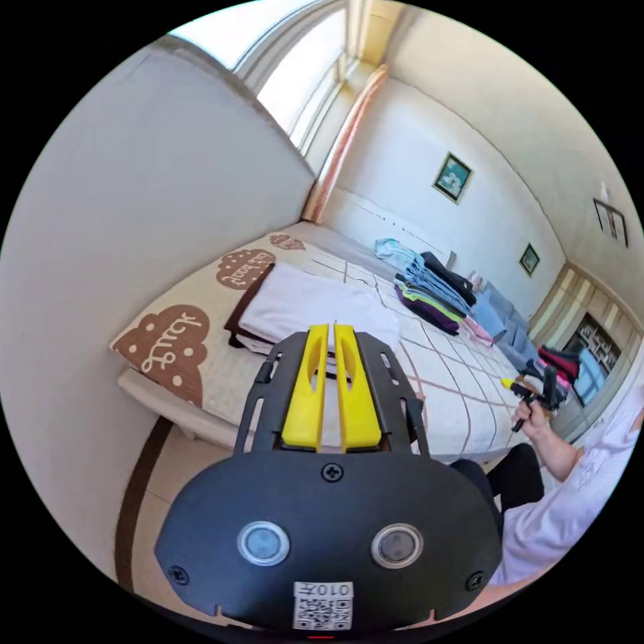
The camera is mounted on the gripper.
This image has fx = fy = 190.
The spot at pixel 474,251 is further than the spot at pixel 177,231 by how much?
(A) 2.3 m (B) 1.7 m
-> B
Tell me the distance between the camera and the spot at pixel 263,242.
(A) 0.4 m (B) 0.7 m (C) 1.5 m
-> B
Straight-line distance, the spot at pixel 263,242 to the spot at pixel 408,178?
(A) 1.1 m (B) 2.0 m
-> B
